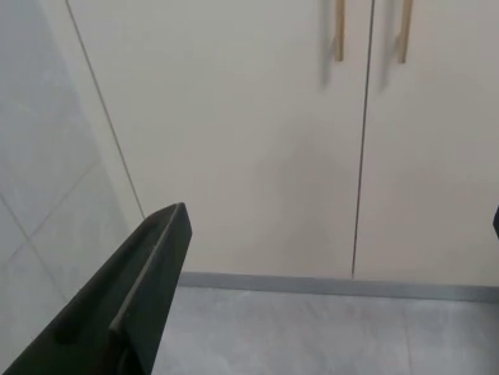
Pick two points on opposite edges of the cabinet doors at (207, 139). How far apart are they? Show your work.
Actual size ≈ 40.2 cm
Edges: (118, 139), (359, 139)
Apparent size = 359 - 118 = 241 px
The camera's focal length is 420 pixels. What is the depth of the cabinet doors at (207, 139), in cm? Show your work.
Depth = focal length · actual size / apparent size = 420 · 40.2 / 241 = 70.1 cm
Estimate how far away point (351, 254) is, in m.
0.859
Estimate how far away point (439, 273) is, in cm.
87.7
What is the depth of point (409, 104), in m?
0.628
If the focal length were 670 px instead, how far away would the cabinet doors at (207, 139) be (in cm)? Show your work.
Depth = focal length · actual size / apparent size = 670 · 40.2 / 241 = 111.8 cm
